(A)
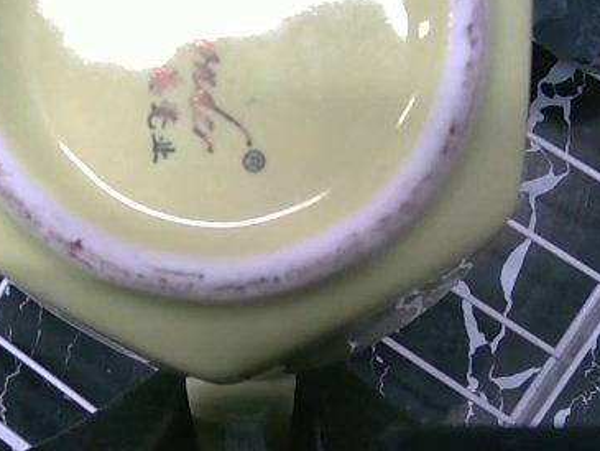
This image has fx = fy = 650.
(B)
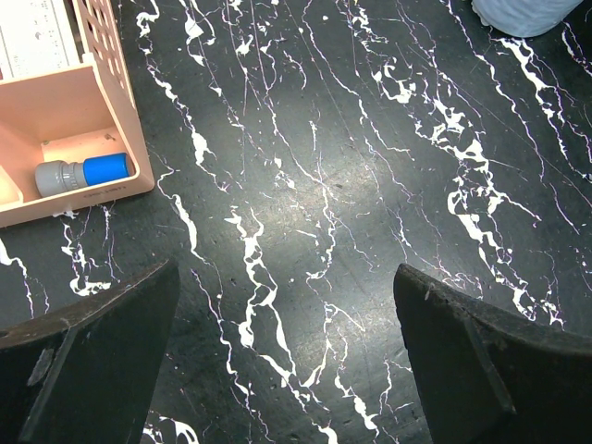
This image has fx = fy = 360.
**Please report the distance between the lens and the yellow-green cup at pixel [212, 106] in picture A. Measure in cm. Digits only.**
7.2

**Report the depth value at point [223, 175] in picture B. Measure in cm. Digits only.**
30.9

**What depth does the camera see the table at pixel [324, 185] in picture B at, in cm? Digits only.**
31.6

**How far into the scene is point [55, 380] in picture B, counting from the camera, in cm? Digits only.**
7.2

